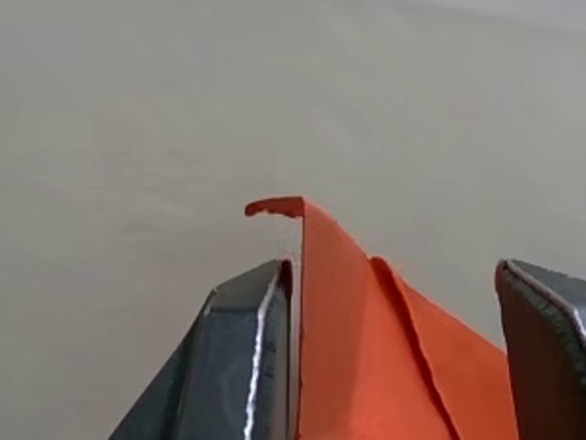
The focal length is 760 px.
- whats closer to the camera the point at x=569, y=290 or the point at x=149, y=134
- Should be the point at x=569, y=290.
- whats closer to the camera the point at x=272, y=377 or the point at x=199, y=128
- Should be the point at x=272, y=377.
- whats closer to the camera the point at x=263, y=390 or the point at x=201, y=226
- Should be the point at x=263, y=390.
- Quick one: depth of the point at x=218, y=350?
- 74 millimeters, roughly.
